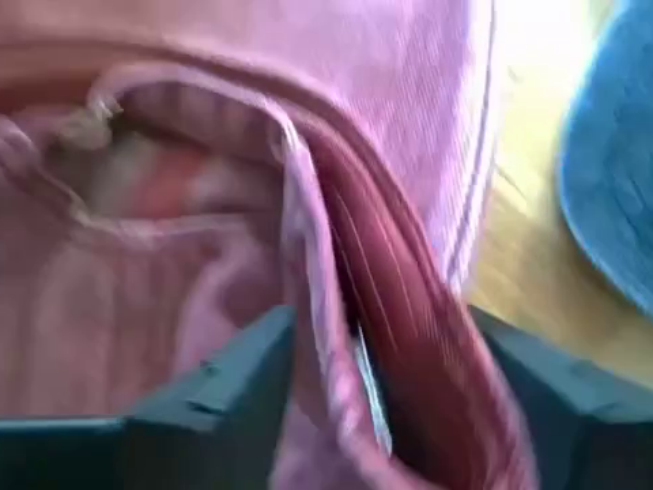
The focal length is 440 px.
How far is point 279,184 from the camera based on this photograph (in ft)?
0.437

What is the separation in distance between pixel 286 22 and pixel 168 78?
4.2cm

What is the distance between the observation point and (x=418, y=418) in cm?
9.7

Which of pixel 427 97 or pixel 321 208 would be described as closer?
pixel 321 208

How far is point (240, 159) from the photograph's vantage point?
0.448ft

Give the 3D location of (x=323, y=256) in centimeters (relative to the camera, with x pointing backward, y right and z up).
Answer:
(-10.8, -0.1, -0.3)

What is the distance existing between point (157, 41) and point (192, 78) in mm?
20

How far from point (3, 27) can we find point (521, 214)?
0.557 feet

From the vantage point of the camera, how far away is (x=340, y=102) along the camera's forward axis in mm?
133

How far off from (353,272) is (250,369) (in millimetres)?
45

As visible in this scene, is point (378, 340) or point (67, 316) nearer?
point (378, 340)

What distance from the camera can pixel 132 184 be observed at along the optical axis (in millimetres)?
140

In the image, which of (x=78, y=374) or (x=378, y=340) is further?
(x=78, y=374)

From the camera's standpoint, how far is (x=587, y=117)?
0.128 meters

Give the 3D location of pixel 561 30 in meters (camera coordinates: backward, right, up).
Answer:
(-0.139, 0.076, 0.069)

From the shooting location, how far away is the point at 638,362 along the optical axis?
0.429ft

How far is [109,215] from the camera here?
13.9cm
